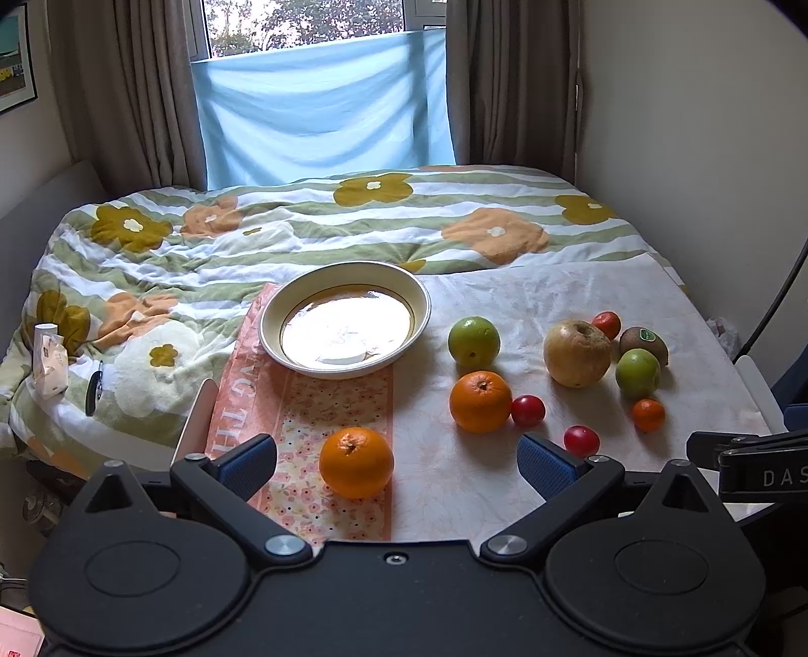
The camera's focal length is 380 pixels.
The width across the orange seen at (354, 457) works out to 5.9 centimetres.
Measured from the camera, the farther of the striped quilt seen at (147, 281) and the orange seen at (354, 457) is the striped quilt.
